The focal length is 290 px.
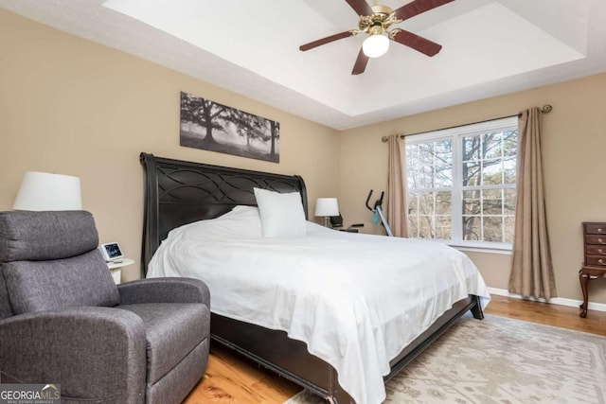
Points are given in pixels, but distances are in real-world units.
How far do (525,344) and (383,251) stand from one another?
1.44 meters

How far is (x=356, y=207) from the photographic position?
5.18 metres

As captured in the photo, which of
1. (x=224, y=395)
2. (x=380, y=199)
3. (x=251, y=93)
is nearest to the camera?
(x=224, y=395)

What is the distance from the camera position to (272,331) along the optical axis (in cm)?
171

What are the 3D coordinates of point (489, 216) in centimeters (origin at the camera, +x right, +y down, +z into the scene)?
(253, 19, 396)

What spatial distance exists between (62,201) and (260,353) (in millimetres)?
1631

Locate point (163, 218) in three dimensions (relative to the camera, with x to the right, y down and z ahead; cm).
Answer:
(-137, 16, 285)

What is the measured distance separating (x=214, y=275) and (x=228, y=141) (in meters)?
2.00

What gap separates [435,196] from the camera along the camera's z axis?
4.45 m

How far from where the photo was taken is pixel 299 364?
5.15 ft

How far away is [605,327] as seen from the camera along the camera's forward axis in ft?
8.75

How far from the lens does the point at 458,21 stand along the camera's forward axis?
321 centimetres

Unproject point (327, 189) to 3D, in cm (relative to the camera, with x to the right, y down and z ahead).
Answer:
(43, -22, 514)

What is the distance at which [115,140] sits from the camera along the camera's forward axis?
2693 mm

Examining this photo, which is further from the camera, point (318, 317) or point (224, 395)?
point (224, 395)

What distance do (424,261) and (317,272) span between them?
37.3 inches

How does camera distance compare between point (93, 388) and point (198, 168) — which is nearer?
point (93, 388)

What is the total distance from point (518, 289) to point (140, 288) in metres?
4.04

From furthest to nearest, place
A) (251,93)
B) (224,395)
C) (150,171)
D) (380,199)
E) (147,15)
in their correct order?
(380,199) > (251,93) > (150,171) > (147,15) > (224,395)

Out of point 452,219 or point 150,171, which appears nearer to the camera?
point 150,171

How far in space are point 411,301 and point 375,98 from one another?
332 centimetres

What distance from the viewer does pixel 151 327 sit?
4.58ft

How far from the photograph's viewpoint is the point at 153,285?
1.88m
